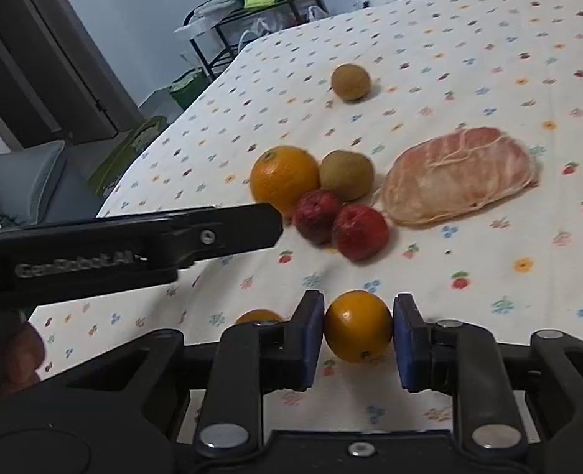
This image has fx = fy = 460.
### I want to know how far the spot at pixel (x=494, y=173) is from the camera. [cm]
About 18.6 cm from the camera.

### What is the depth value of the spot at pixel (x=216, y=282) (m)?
About 0.243 m.

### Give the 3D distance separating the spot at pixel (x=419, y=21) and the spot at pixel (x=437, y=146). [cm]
Just about 21.0 cm.

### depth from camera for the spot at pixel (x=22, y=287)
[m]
Approximately 0.122 m.

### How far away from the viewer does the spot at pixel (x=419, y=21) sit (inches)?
13.8 in from the camera.

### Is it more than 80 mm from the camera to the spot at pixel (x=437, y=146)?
yes

